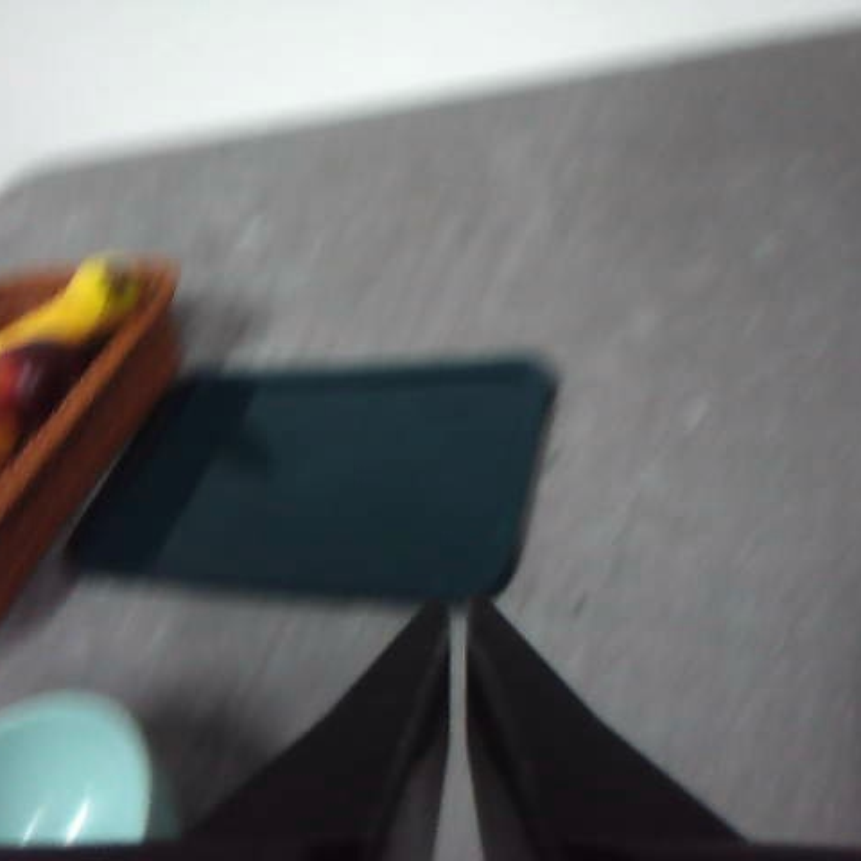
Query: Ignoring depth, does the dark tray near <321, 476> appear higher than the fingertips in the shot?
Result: Yes
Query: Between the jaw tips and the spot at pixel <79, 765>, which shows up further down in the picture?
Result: The spot at pixel <79, 765>
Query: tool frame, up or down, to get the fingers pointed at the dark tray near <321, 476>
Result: Down
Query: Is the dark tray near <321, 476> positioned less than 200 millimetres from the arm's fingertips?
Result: No
